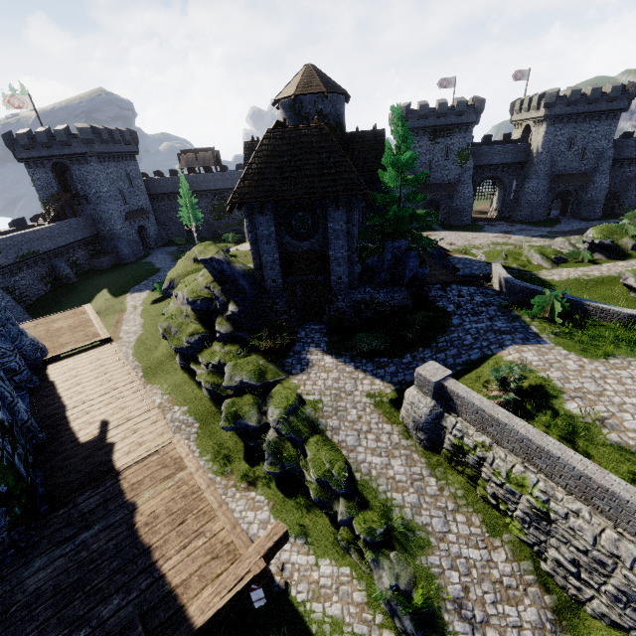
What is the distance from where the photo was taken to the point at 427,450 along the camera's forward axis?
12.6 metres

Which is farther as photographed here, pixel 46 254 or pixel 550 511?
pixel 46 254

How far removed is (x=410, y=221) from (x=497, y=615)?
17322mm

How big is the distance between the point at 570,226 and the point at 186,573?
193 ft

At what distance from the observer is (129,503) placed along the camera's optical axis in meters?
6.79

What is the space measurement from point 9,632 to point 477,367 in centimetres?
1474

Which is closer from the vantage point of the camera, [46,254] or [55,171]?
[46,254]

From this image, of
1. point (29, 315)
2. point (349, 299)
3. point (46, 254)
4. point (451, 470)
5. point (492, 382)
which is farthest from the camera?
point (46, 254)

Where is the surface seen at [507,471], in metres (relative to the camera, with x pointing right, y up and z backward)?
(5.96, -4.83, -10.01)

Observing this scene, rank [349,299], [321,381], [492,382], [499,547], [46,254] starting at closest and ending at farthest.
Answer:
[499,547]
[492,382]
[321,381]
[349,299]
[46,254]

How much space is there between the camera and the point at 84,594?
538 cm

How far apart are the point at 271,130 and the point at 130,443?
15.5 metres

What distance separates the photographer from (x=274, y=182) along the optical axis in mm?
16109

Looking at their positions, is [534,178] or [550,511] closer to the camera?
[550,511]

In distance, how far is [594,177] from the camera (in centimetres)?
4762

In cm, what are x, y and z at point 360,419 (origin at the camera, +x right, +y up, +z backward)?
(183, -441, -1377)

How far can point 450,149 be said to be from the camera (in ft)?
156

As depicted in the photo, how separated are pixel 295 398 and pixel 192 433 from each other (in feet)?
19.8

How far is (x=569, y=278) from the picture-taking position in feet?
77.1

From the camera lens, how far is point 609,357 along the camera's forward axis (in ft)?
40.5

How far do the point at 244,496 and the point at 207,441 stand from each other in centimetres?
382

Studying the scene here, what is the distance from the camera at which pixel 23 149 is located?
133ft

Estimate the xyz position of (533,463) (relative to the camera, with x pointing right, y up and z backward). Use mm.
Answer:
(6496, -4396, -9602)
